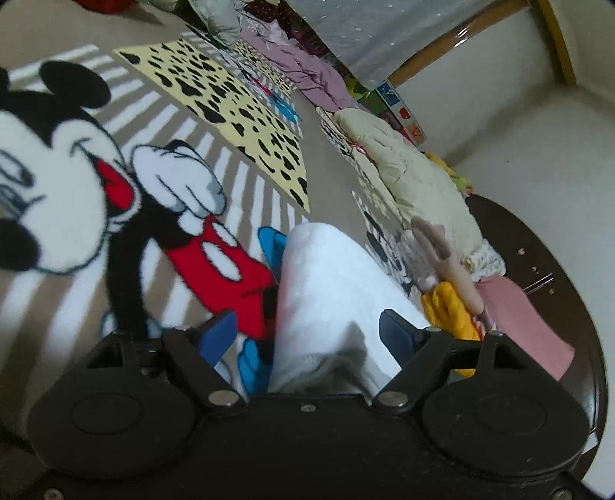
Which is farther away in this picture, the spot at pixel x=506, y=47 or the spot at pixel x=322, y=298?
The spot at pixel x=506, y=47.
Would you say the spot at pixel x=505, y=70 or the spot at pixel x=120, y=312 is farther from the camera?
The spot at pixel x=505, y=70.
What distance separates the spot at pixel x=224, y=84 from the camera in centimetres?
39.7 cm.
